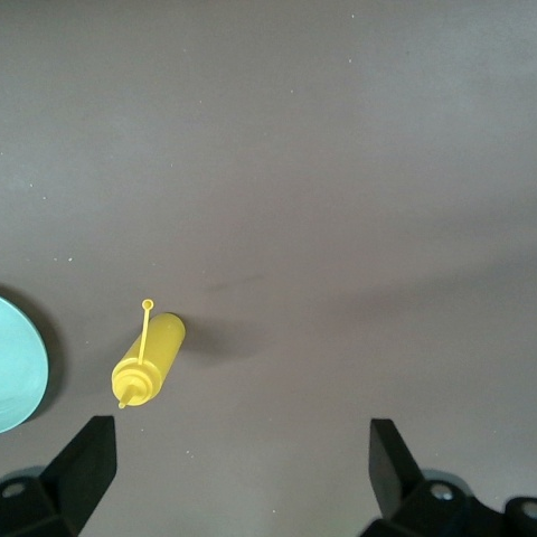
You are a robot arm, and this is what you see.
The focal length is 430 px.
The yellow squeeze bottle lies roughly 25.9 centimetres from the fingertips.
